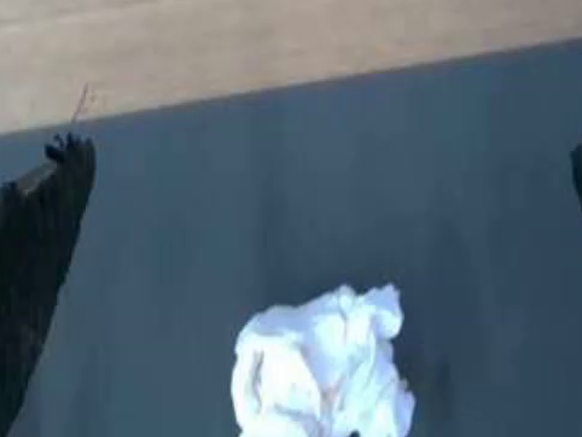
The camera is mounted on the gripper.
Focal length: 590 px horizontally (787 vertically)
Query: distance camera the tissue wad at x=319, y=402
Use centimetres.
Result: 15.2 cm.
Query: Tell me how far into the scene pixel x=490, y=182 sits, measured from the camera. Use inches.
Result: 7.5 in.
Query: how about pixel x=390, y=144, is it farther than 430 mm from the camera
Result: No.
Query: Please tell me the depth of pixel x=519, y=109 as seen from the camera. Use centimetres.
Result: 19.7 cm.
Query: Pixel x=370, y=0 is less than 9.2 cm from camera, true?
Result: No.
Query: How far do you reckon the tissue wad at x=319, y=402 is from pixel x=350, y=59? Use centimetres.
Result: 9.8 cm.
